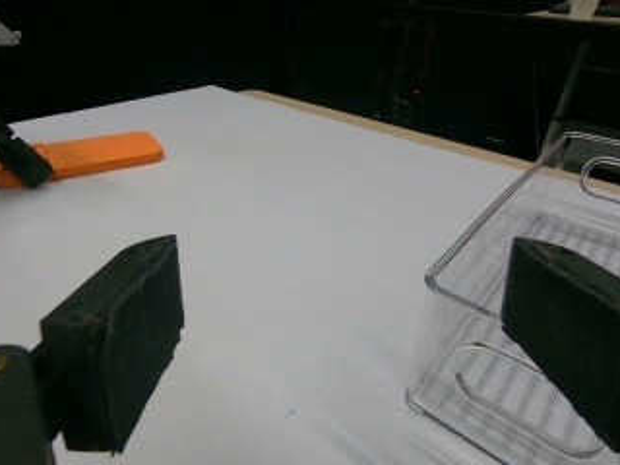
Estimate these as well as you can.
Tell me the depth offset from the spot at pixel (72, 318) to the spot at pixel (405, 429). In m, please. Roughly is fine.
=> 0.13 meters
How far does the spot at pixel (558, 146) lie from the point of view of this shot in m? Roughly is fine.
=> 0.30 meters
Now find how far the spot at pixel (558, 146) is from the spot at pixel (431, 250). In m, please. Roughly is fine.
=> 0.12 meters
